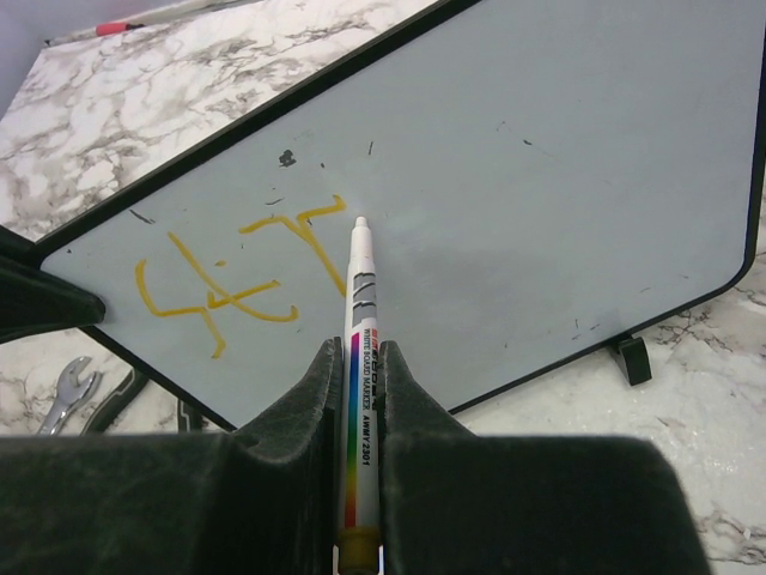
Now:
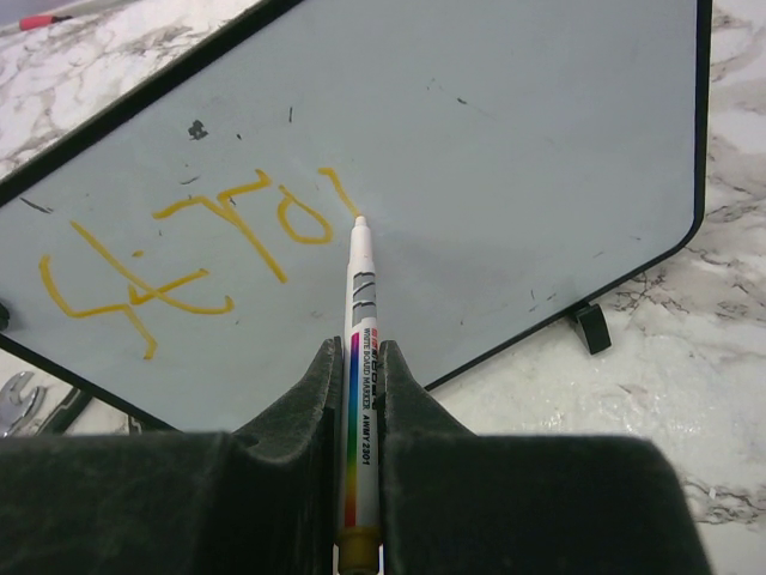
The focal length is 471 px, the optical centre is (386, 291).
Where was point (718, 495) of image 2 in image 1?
[753, 536]
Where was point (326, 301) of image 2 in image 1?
[382, 316]
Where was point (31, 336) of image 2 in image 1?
[119, 329]
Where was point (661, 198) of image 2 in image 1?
[712, 239]
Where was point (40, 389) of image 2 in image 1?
[96, 374]
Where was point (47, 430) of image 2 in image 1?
[100, 414]
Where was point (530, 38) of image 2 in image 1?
[598, 89]
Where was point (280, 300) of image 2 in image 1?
[341, 312]
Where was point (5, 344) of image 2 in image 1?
[97, 335]
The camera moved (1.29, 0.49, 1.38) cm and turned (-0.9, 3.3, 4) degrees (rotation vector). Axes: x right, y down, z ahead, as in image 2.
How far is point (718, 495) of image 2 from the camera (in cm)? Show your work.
In image 1: (753, 536)
Lens distortion: small
With the camera's turn undone = (753, 536) rotated by (0.9, -3.3, -4) degrees = (724, 493)
Disparity in x = 724 - 718 = 6 px, too small to triangulate
Estimated depth ≈ 23.4 cm
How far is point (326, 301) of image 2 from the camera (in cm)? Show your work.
In image 1: (382, 316)
Lens distortion: small
With the camera's turn undone = (382, 316) rotated by (0.9, -3.3, -4) degrees = (356, 310)
Disparity in x = 356 - 326 = 30 px
Pixels from centre = 356 - 386 = -30 px
Depth = (focal length · move right - pixels from centre · move ahead) / disparity = (471 · 1.29 - (-30) · 1.38) / 30 = (607.59 - (-41.4)) / 30 = 648.99 / 30 = 21.6 cm
